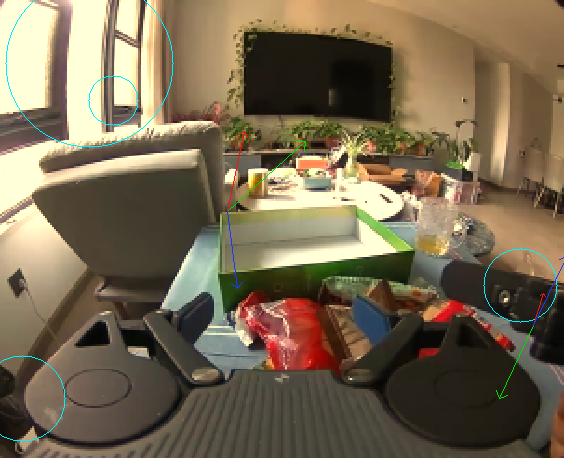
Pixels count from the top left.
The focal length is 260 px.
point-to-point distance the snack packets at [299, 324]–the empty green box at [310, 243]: 29.8 centimeters
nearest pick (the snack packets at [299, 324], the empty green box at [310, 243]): the snack packets
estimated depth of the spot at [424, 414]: 4.1 centimeters
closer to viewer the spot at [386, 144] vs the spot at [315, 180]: the spot at [315, 180]
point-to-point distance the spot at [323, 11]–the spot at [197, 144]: 262.3 centimeters
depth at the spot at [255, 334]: 29.0 centimeters
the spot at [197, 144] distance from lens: 63.8 centimeters
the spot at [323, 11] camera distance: 201.6 centimeters
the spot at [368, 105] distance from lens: 251.7 centimeters
